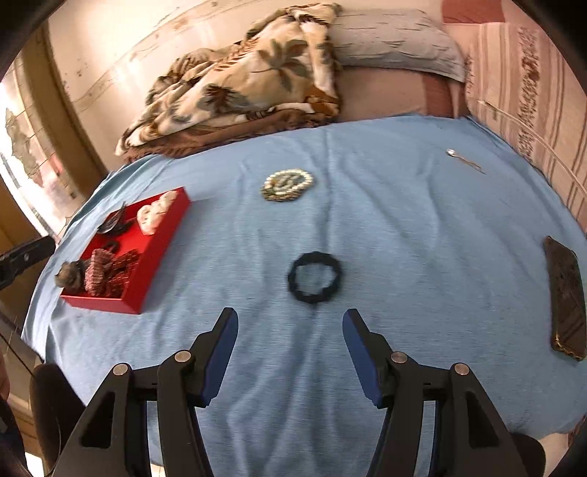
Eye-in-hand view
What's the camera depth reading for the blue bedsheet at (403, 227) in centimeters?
23.0 centimeters
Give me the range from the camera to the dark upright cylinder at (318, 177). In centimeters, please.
Dark upright cylinder not found
